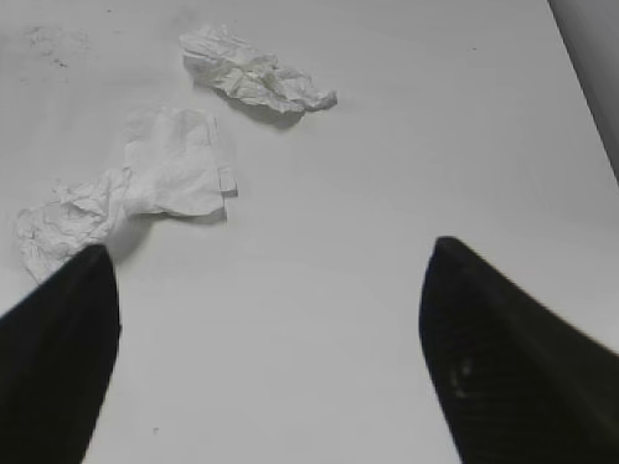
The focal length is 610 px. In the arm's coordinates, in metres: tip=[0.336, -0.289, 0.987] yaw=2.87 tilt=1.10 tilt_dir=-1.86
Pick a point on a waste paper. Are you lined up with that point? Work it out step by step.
Waste paper: pixel (169, 176)
Going straight down, the gripper lands: below the picture
Offset right in the picture ≈ -0.054 m
Offset up in the picture ≈ 0.176 m
Picture right, in the arm's axes = (cos(yaw), sin(yaw)) = (cos(2.87), sin(2.87)) = (-0.963, 0.268)
Picture up, in the arm's axes = (-sin(yaw), cos(yaw)) = (-0.268, -0.963)
Move = offset right × picture right + offset up × picture up = -0.054 × (-0.963, 0.268) + 0.176 × (-0.268, -0.963) = (0.005, -0.184) m
Goal = tip + move = (0.336, -0.289) + (0.005, -0.184) = (0.341, -0.473) m
Distance to move = √(0.005² + (-0.184)²) = 0.184 m
Lined up (within 0.02 m)? 0.184 ≥ 0.02, so no
